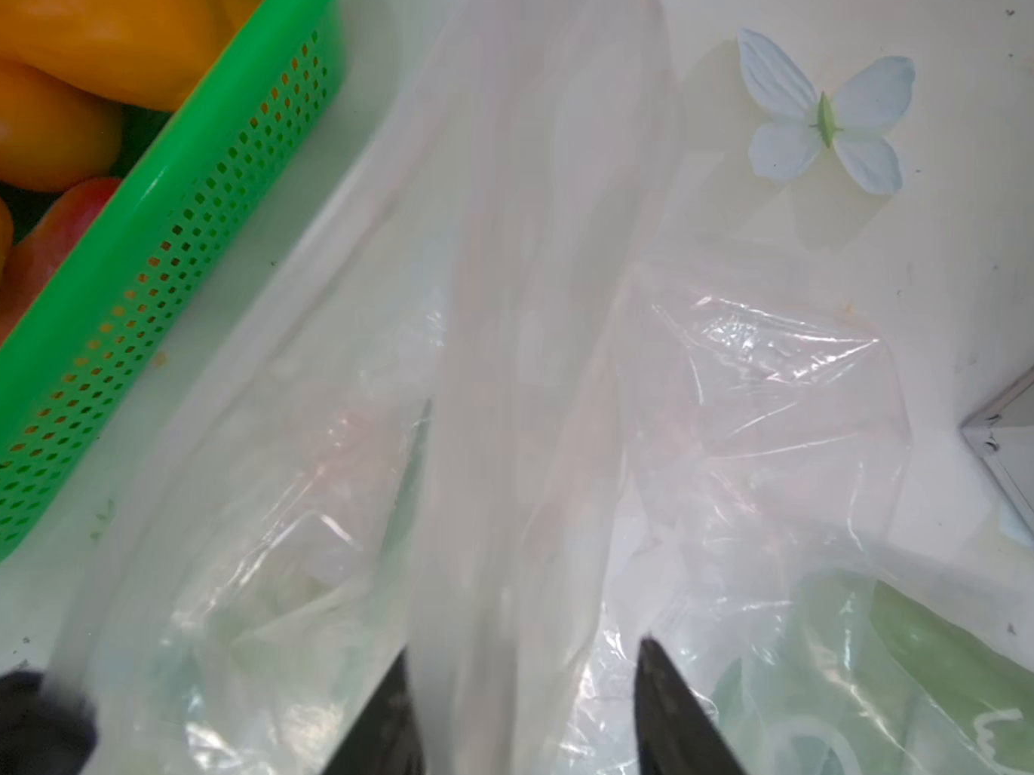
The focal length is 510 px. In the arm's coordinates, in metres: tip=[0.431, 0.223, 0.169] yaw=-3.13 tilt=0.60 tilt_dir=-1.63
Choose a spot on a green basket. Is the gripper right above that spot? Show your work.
Green basket: pixel (53, 387)
Going straight down, the gripper lands at: (516, 527)
Offset right in the image ~ -0.156 m
Offset up in the image ~ 0.054 m
Image right, in the arm's axes = (cos(yaw), sin(yaw)) = (cos(-3.13), sin(-3.13)) = (-1.000, -0.012)
Image up, in the arm's axes = (-sin(yaw), cos(yaw)) = (0.012, -1.000)
Move = offset right * image right + offset up * image up = -0.156 * (-1.000, -0.012) + 0.054 * (0.012, -1.000) = (0.157, -0.052) m
New position = tip + move = (0.431, 0.223) + (0.157, -0.052) = (0.588, 0.171) m
Distance to move = sqrt(0.157**2 + (-0.052)**2) = 0.165 m
Lined up (within 0.02 m)? 0.165 >= 0.02, so no
